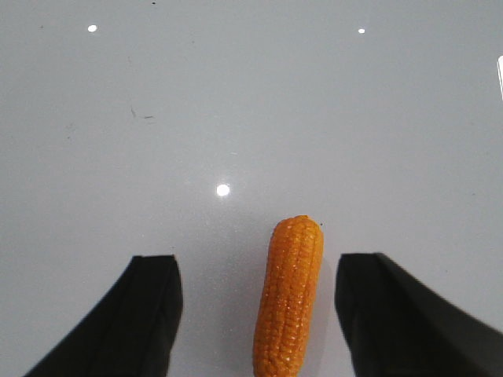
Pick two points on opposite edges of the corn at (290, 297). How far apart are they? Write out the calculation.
True size ≈ 3.8 cm
Opposite edges: (263, 293), (313, 301)
Size in pixels = √((313 - 263)² + (301 - 293)²) = 51 px
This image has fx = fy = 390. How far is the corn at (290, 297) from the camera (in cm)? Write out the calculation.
Distance from the camera = focal length × true size / size in pixels = 390 × 3.8 / 51 = 29.1 cm
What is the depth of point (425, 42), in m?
0.483
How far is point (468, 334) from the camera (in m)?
0.074
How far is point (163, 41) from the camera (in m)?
0.527
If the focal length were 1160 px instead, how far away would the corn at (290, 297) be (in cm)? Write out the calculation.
Distance from the camera = focal length × true size / size in pixels = 1160 × 3.8 / 51 = 86.4 cm
